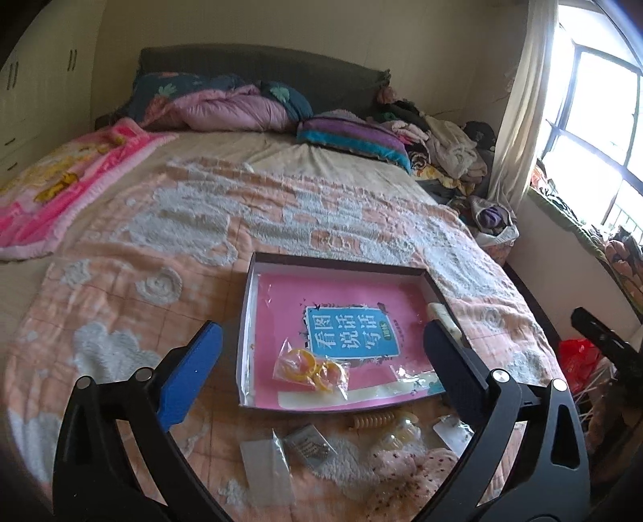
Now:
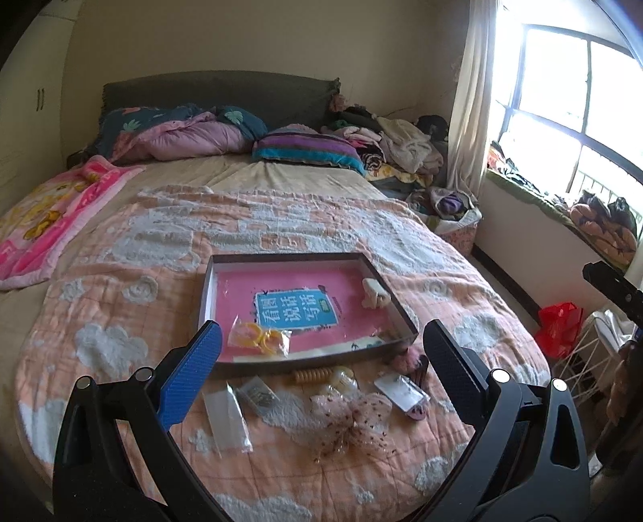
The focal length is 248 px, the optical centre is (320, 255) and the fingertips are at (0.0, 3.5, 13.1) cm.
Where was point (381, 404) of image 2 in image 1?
[448, 460]
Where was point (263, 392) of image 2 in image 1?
[317, 443]
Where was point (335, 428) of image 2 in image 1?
[395, 485]
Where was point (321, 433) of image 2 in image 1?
[377, 488]
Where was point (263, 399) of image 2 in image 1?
[316, 453]
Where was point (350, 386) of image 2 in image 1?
[415, 436]
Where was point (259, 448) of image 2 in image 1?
[304, 503]
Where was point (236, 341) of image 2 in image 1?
[284, 373]
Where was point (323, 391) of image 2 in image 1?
[383, 440]
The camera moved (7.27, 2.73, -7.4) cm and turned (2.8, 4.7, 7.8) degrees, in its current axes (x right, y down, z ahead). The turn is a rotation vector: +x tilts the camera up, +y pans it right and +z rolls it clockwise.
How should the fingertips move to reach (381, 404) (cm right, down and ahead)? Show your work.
Same point in image 1: (448, 460)
Lens distortion: too large to triangulate
Estimated depth ≈ 22.8 cm
Right of the camera ≈ 6.5 cm
Down from the camera ≈ 16.1 cm
Offset = (right, down, depth) - fingertips = (6.5, 16.1, 22.8) - (0.0, 3.5, 13.1) = (6.5, 12.6, 9.7) cm
Between the fingers? no
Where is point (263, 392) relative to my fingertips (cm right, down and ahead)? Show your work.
Same point in image 1: (317, 443)
Lens distortion: too large to triangulate
Estimated depth ≈ 24.3 cm
Right of the camera ≈ -6.5 cm
Down from the camera ≈ 15.3 cm
Offset = (right, down, depth) - fingertips = (-6.5, 15.3, 24.3) - (0.0, 3.5, 13.1) = (-6.5, 11.8, 11.2) cm
Between the fingers? no
